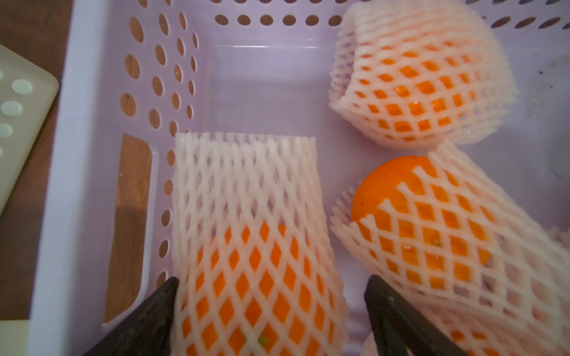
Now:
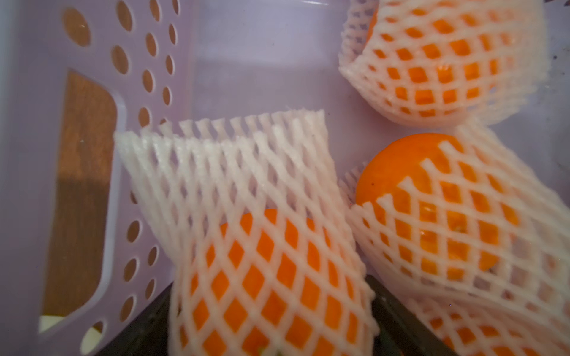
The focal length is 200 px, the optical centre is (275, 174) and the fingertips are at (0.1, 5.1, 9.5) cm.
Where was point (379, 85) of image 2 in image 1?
[363, 118]
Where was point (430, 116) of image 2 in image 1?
[411, 141]
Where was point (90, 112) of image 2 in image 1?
[127, 152]
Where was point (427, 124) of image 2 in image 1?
[411, 147]
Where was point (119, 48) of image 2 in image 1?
[154, 109]
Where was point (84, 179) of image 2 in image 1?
[122, 205]
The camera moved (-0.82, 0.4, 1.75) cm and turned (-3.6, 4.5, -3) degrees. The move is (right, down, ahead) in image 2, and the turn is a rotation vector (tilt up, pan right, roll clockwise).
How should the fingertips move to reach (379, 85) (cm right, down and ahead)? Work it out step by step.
Same point in image 1: (363, 118)
Lens distortion: small
With the camera's turn undone = (363, 118) rotated by (3.6, -4.5, 3) degrees = (349, 110)
Shift in x = 349 - 379 = -30 px
Pixels from centre = 349 - 275 = 74 px
Depth = (focal length · move right - pixels from centre · move ahead) / shift = (200 · (-0.82) - 74 · 1.75) / (-30) = (-164 - 129.5) / (-30) = -293.5 / (-30) = 9.8 cm
Right of the camera ≈ 5.1 cm
Down from the camera ≈ -4.1 cm
Offset = (right, down, depth) - fingertips = (5.1, -4.1, 9.8) - (0.1, 5.1, 9.5) = (5.0, -9.2, 0.3) cm
Between the fingers? no
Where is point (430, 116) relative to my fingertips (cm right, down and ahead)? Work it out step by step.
Same point in image 1: (411, 141)
Lens distortion: small
With the camera's turn undone = (411, 141) rotated by (3.6, -4.5, 3) degrees = (392, 136)
Shift in x = 392 - 430 = -38 px
Pixels from centre = 392 - 275 = 117 px
Depth = (focal length · move right - pixels from centre · move ahead) / shift = (200 · (-0.82) - 117 · 1.75) / (-38) = (-164 - 204.75) / (-38) = -368.75 / (-38) = 9.7 cm
Right of the camera ≈ 7.6 cm
Down from the camera ≈ -2.6 cm
Offset = (right, down, depth) - fingertips = (7.6, -2.6, 9.7) - (0.1, 5.1, 9.5) = (7.5, -7.7, 0.2) cm
Between the fingers? no
